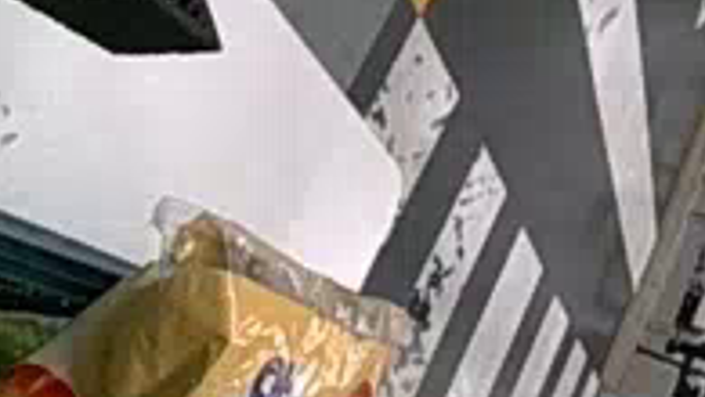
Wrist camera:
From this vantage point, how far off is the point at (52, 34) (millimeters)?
around 415 mm
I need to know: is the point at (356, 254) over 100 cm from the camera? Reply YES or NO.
NO
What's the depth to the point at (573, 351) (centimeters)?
around 491.8 cm
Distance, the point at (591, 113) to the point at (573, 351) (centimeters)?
around 186.9 cm
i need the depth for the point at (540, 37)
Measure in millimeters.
around 2920 mm
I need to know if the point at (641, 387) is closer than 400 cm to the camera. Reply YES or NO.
NO
